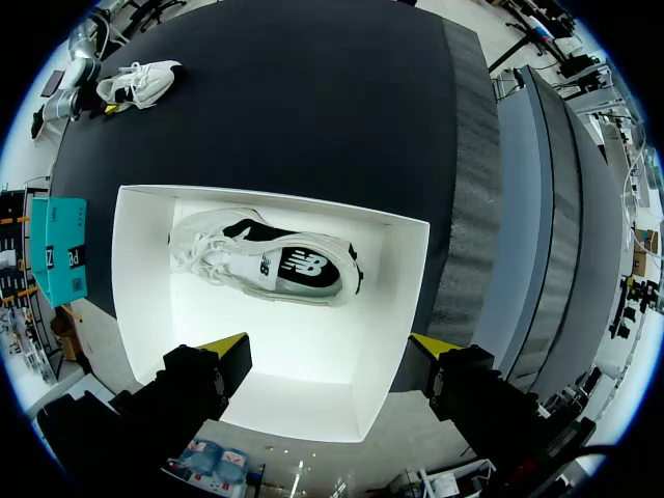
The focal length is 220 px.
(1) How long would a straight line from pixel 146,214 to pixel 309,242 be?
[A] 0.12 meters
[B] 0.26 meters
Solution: [B] 0.26 meters
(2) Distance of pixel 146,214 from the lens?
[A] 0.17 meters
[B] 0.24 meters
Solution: [B] 0.24 meters
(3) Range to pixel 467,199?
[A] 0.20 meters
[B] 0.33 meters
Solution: [B] 0.33 meters
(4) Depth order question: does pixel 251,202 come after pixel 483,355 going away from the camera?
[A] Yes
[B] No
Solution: [A] Yes
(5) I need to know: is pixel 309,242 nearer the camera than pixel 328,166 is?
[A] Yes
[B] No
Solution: [A] Yes
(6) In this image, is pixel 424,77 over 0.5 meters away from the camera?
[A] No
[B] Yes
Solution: [A] No
